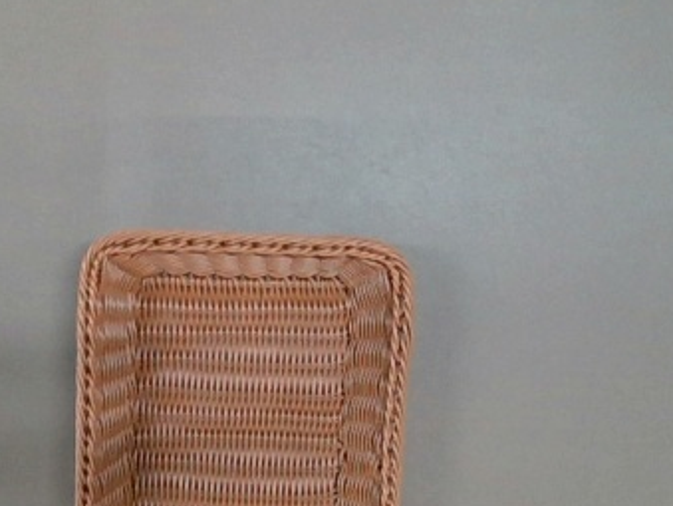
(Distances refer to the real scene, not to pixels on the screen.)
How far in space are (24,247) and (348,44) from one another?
299 mm

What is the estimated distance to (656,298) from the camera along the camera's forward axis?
64.7cm

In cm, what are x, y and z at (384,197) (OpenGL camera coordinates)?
(3.6, 4.3, -62.2)

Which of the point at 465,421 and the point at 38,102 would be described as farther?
the point at 465,421

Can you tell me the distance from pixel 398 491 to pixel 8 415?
317mm

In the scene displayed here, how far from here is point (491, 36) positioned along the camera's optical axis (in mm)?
628

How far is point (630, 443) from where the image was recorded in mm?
649

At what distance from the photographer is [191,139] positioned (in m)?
0.604

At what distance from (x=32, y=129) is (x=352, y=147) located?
0.251 meters

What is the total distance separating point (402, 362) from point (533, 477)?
178 millimetres

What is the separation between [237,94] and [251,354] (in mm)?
205

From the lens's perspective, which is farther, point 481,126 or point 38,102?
point 481,126

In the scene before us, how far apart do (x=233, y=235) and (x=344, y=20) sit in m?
0.194

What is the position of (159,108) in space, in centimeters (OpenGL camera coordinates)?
(-13.9, 11.3, -60.1)

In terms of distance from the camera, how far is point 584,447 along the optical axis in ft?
2.115

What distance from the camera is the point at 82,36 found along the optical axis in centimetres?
59.3

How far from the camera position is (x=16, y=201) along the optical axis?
1.935ft

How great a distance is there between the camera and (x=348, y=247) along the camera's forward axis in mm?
561

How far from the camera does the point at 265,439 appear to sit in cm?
61.6

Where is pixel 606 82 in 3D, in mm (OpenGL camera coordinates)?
(208, 131, -638)
